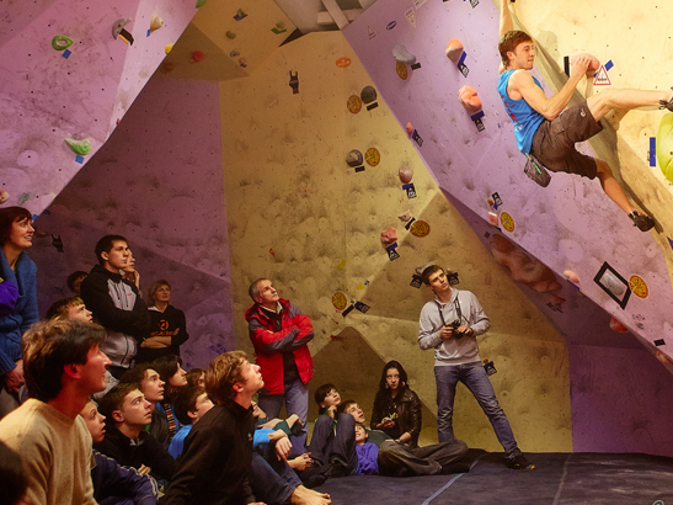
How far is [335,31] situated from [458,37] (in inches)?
74.0

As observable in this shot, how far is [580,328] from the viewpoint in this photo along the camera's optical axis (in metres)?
5.32

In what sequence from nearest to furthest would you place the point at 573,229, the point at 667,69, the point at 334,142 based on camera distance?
the point at 667,69 < the point at 573,229 < the point at 334,142

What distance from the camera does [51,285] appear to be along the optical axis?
5.84m

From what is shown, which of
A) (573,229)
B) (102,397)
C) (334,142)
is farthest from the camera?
(334,142)

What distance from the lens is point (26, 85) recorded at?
3.46m

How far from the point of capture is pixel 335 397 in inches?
190

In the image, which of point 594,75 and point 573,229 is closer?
point 594,75

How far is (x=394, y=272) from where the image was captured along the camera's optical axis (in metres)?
5.72

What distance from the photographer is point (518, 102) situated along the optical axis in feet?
11.4

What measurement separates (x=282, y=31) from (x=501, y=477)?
3800 millimetres

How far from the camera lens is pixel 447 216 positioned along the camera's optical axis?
540cm

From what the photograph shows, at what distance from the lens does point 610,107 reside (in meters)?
2.90

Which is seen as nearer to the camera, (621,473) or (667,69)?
(667,69)

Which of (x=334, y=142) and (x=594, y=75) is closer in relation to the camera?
(x=594, y=75)

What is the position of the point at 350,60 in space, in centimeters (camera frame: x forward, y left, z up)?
(545, -11, 155)

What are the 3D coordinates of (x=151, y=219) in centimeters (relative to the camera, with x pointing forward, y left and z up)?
(588, 160, 28)

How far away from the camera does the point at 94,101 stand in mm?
3705

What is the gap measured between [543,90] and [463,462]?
265 centimetres

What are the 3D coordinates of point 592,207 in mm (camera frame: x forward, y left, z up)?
(3565, -1371, 241)

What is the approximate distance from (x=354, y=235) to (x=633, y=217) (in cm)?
281

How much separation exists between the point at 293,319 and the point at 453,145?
166 centimetres

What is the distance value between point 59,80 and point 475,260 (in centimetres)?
339
